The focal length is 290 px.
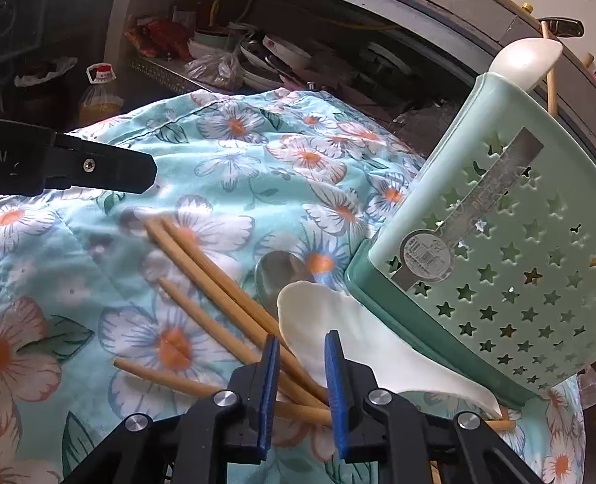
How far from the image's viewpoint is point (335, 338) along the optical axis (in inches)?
4.37

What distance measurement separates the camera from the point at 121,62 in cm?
69.2

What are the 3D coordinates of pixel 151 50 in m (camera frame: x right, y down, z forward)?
(-0.441, -0.598, 0.675)

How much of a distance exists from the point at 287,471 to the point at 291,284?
0.09 metres

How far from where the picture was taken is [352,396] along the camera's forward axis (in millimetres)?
77

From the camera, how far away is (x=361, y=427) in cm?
6.6

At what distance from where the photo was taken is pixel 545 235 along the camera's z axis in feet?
0.32

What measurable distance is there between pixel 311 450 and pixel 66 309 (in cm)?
12.7

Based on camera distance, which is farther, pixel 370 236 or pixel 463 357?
pixel 370 236

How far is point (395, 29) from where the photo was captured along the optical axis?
2.038 ft

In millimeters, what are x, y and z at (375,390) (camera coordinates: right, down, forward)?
(23, 43, 77)

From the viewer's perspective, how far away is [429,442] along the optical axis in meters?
0.06

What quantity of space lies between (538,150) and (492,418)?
161 millimetres

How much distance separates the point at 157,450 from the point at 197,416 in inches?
0.62

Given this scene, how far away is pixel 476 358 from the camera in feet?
0.47

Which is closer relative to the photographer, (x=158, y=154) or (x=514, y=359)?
(x=514, y=359)

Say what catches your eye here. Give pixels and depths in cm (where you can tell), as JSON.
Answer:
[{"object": "white rice paddle", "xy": [345, 336]}, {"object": "metal spoon", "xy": [276, 273], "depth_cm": 15.5}, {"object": "white ladle", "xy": [528, 63]}, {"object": "floral quilt", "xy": [63, 318], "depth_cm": 9.7}, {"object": "mint green utensil holder", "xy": [508, 261], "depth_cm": 11.3}]

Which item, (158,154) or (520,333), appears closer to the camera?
(520,333)
